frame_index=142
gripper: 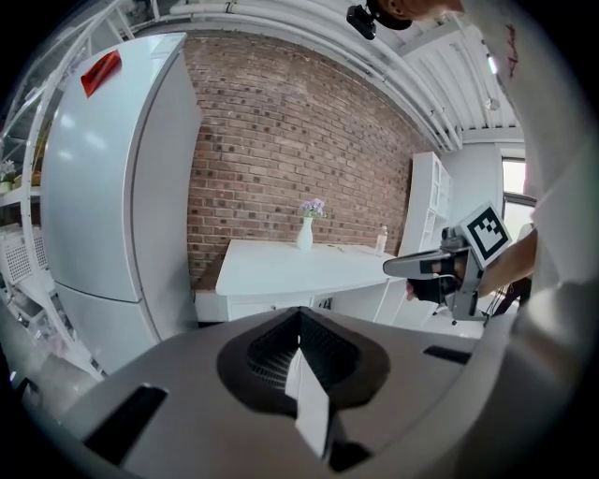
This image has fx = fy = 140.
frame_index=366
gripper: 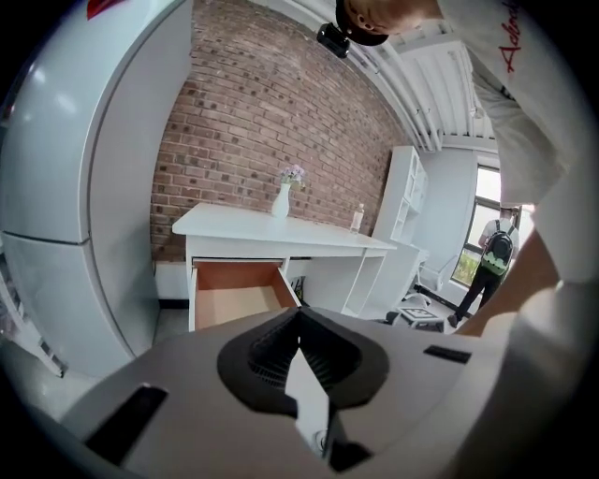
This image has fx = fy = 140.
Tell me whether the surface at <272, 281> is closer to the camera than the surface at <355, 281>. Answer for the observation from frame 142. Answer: Yes
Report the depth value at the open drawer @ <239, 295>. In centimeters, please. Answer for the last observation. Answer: 45.4 cm
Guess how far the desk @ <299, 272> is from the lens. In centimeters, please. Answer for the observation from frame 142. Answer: 55.4 cm
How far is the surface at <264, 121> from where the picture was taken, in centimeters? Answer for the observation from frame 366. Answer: 73.8 cm
